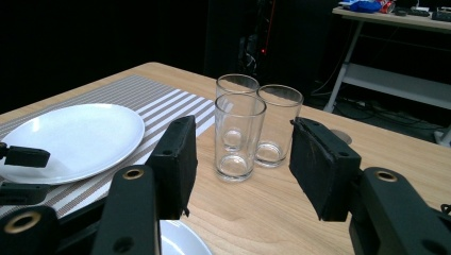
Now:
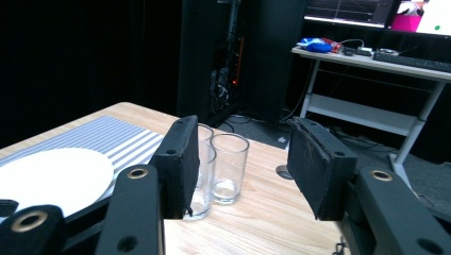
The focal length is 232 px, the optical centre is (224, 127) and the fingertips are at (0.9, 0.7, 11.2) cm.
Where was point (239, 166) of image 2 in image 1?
[285, 129]
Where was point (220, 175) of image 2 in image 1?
[264, 137]
